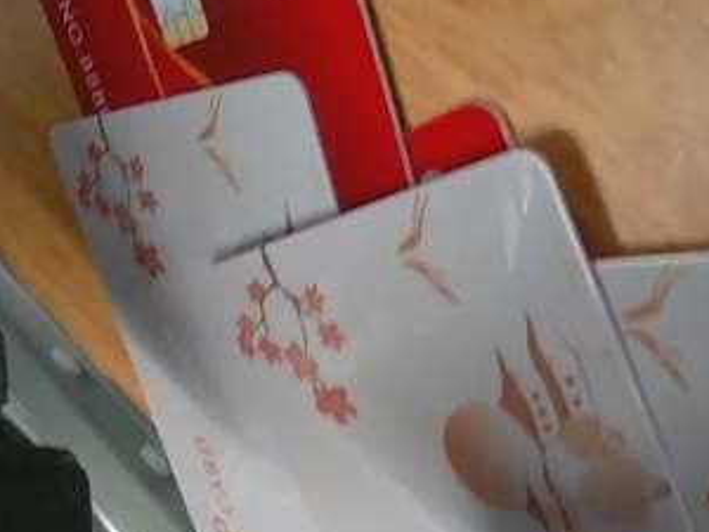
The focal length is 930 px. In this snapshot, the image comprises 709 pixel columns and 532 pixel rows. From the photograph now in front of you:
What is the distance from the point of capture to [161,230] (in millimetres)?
126

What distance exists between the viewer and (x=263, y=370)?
12.0 cm

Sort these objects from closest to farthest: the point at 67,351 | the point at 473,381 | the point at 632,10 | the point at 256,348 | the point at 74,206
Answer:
the point at 632,10 → the point at 473,381 → the point at 256,348 → the point at 74,206 → the point at 67,351

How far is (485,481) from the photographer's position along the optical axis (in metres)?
0.100

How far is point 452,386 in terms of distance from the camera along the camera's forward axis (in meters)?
0.098

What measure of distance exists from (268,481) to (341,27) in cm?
6.6

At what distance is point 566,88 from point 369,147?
2.3 centimetres

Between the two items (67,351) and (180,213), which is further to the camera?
(67,351)

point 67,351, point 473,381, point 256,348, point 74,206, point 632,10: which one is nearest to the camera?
point 632,10

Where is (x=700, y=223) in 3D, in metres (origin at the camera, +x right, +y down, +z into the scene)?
(0.028, -0.003, 0.076)

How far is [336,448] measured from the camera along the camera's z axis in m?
0.116

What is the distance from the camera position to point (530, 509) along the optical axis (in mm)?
97

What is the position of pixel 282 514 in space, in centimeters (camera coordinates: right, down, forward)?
(-1.0, 3.6, 13.2)

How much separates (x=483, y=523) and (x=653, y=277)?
0.038 m

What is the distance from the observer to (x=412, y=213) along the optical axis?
0.306 feet

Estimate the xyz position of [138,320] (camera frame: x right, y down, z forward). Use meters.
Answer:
(-0.032, 0.008, 0.139)

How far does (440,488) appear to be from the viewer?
0.106m

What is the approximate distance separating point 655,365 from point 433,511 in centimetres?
3.7

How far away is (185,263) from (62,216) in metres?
0.033

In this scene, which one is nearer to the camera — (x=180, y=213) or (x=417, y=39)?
(x=417, y=39)

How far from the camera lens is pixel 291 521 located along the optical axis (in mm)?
131

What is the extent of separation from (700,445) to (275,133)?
0.178ft

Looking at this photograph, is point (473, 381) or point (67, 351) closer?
point (473, 381)
